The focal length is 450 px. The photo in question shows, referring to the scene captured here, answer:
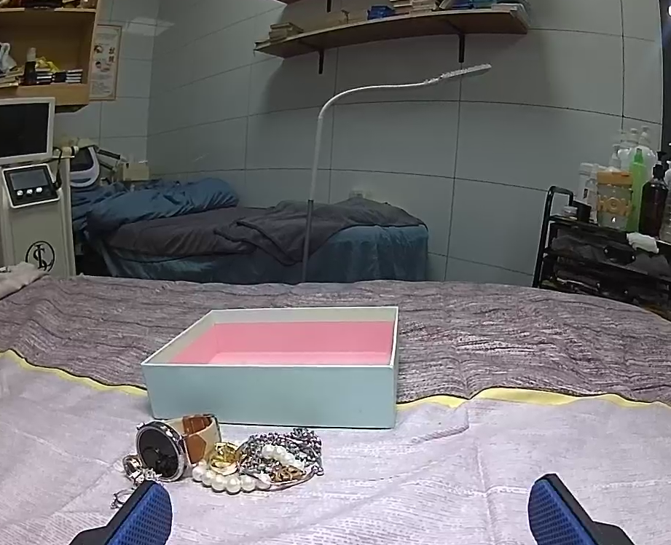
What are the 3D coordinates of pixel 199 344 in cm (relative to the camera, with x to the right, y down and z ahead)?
(-13.7, 6.9, 43.2)

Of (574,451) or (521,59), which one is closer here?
(574,451)

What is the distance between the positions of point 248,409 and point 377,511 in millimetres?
145

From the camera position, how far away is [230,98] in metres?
2.354

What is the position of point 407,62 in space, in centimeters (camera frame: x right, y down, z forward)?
(27.6, -85.8, 165.0)

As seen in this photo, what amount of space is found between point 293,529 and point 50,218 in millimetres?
1759

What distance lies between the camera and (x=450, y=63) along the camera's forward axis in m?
1.534

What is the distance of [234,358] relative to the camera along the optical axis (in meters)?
0.459

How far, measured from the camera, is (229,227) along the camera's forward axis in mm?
1323

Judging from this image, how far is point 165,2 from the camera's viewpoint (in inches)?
106.66

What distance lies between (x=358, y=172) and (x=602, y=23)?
3.807ft

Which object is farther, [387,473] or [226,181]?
[226,181]

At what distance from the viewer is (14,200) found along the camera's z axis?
1358 mm

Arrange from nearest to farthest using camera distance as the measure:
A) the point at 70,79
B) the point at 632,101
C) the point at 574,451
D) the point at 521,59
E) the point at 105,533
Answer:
the point at 105,533 → the point at 574,451 → the point at 632,101 → the point at 521,59 → the point at 70,79

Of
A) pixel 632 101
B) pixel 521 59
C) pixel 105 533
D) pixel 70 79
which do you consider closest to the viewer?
pixel 105 533

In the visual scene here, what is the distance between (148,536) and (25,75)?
2.191 m

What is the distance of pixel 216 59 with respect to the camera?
94.23 inches

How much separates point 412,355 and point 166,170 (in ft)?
9.244

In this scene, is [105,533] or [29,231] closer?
[105,533]

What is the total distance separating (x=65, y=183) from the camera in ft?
5.124

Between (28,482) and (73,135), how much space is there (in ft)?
9.639

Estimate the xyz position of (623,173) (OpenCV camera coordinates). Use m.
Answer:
(0.582, -0.232, 0.771)

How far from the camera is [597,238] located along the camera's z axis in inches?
32.39
